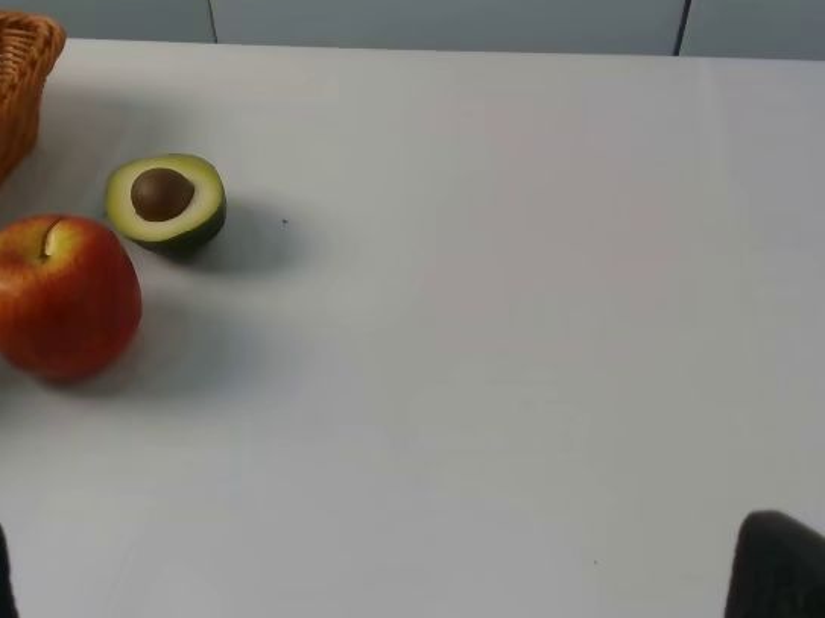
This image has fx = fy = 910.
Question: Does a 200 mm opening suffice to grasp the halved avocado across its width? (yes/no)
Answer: Yes

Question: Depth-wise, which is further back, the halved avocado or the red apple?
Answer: The halved avocado

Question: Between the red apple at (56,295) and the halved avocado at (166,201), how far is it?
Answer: 96 mm

